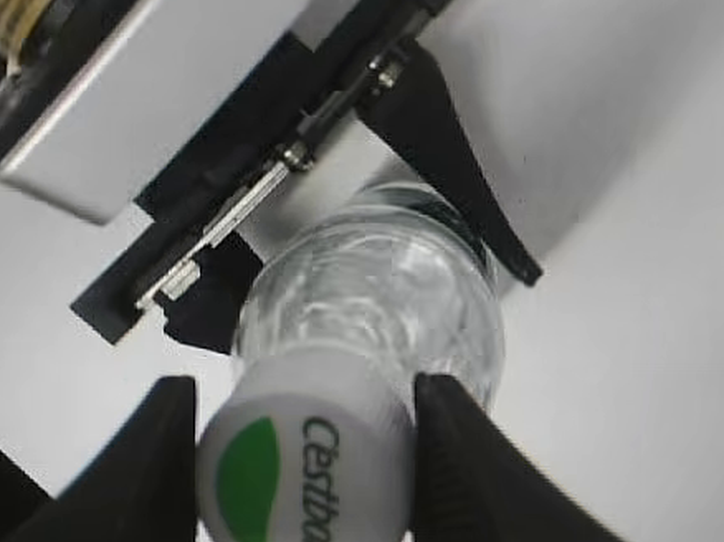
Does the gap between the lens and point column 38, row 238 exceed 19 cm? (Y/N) Y
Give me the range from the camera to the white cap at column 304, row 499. 10.4 cm
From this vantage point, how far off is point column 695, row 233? 26.1 cm
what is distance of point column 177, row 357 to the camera 30.3 cm
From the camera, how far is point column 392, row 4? 21.2 cm
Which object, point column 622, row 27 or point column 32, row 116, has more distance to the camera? point column 622, row 27
